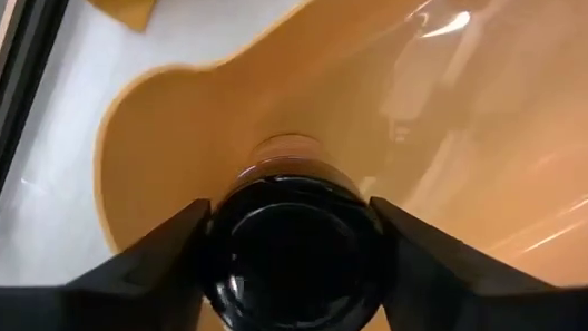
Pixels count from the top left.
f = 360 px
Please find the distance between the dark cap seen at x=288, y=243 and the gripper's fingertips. That's about 3 centimeters.
